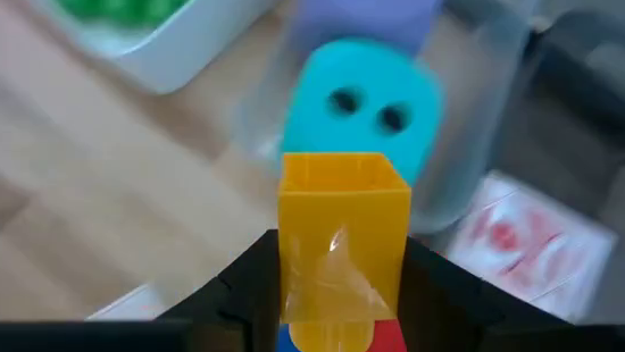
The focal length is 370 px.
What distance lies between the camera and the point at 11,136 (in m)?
0.27

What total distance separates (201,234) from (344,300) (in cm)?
19.5

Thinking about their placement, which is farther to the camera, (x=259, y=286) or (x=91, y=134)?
(x=91, y=134)

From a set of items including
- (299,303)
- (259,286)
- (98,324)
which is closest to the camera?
(98,324)

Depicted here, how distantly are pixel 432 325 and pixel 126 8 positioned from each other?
290 mm

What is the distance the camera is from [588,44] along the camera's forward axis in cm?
25.3

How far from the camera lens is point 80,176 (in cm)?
26.5

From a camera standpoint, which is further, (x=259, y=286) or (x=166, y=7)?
(x=166, y=7)

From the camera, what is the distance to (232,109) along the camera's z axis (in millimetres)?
284

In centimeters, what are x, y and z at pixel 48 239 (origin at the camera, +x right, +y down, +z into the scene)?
(-18.8, 4.5, 25.6)

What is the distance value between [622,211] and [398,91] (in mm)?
225

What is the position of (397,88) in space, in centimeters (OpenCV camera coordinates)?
(4.7, -4.8, 20.5)

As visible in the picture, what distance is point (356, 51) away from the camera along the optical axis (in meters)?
0.21

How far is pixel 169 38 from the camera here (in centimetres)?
21.9

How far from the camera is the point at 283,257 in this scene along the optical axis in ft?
0.29

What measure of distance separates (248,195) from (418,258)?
20.1cm

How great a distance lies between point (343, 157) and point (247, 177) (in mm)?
173

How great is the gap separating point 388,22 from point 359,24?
16mm

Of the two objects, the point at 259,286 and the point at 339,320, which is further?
the point at 339,320

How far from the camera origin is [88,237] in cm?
25.8

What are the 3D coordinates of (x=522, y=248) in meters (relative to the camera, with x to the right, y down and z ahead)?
(0.136, 0.047, 0.241)

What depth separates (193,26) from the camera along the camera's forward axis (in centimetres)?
23.0

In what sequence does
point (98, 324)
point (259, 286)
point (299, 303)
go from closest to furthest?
point (98, 324), point (259, 286), point (299, 303)
